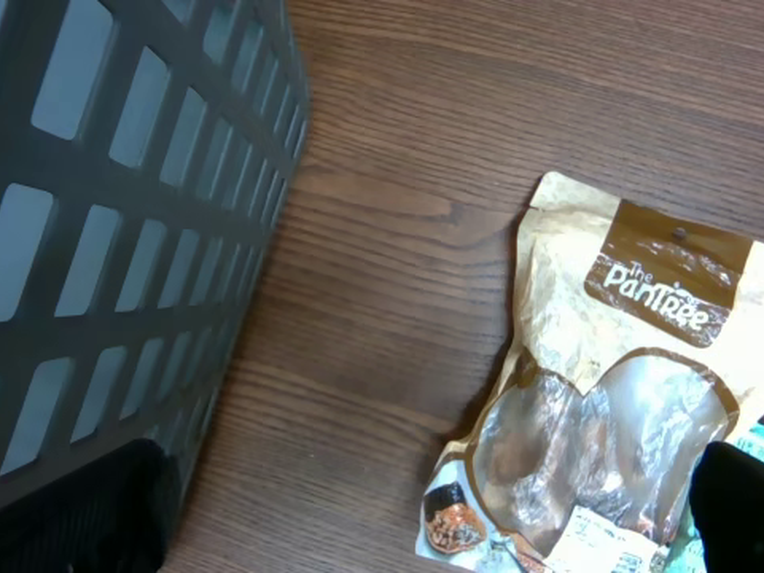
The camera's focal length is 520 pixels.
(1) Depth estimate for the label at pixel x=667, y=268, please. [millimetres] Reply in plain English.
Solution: The range from the camera to the label at pixel x=667, y=268 is 261 millimetres.
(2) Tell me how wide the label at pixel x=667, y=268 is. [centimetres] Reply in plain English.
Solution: The width of the label at pixel x=667, y=268 is 6.9 centimetres.
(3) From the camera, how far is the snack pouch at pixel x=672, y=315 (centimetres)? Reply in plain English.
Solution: The snack pouch at pixel x=672, y=315 is at a depth of 25.9 centimetres.
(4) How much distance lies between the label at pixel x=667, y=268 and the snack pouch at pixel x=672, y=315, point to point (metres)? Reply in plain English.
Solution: The segment joining the label at pixel x=667, y=268 and the snack pouch at pixel x=672, y=315 has a length of 0.024 metres.
